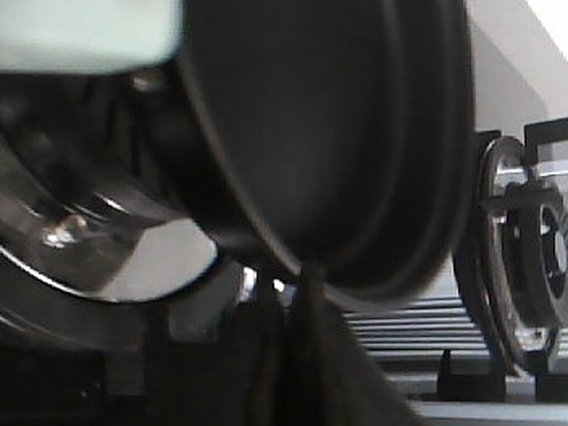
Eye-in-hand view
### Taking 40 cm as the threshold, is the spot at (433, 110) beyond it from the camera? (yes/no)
no

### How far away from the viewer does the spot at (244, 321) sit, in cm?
11.2 cm

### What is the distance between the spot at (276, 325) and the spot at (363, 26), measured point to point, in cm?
18.2 cm

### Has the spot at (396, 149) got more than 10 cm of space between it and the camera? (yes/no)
yes

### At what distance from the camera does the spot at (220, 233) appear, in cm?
16.9 cm

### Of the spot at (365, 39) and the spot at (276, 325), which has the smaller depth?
the spot at (276, 325)

